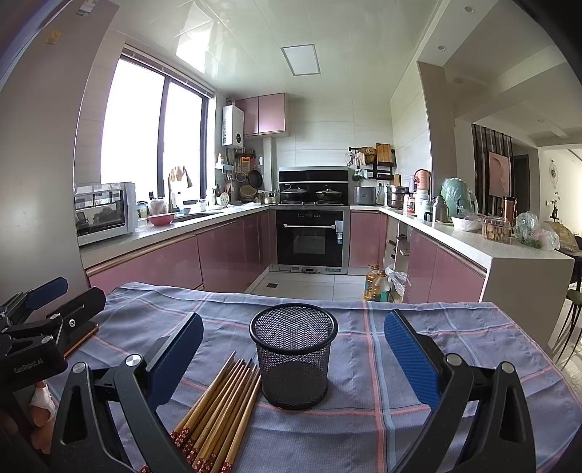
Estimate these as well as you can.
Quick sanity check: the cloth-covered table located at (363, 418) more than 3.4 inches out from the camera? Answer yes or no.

Yes

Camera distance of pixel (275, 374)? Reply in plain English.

I'd estimate 7.8 inches.

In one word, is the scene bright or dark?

Bright

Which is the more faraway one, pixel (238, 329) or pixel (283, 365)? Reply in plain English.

Pixel (238, 329) is further away.

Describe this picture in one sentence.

A robot gripper's view of a table covered in a blue-grey plaid cloth, with a black mesh cup and a bundle of chopsticks on it, in a kitchen with pinkish-purple cabinets.

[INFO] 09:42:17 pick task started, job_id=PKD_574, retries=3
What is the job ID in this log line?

The job ID is PKD_574.

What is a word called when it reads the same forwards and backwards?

It is called a palindrome.

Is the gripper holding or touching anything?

No, the gripper's fingers are open and nothing is held between them.

